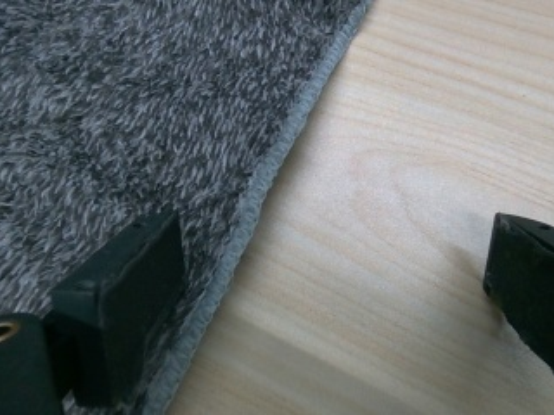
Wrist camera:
What's the as-the-crow-flies distance from the surface at (63, 161) to the surface at (352, 279) (centimeters)? -> 8.3cm
How far does the camera sit from the surface at (127, 99) (centimeters)? -> 11.0cm
Compute the depth of the surface at (122, 78) in camera coordinates. (in centimeters) -> 11.4cm
Work out how far the surface at (89, 220) is from the camera's viewpoint. (in centimeters) -> 9.5cm
camera to the surface at (61, 189) distance pls
(in centimeters) -> 9.9cm
What's the camera's distance to the surface at (352, 279) (centimeters)? -> 10.2cm
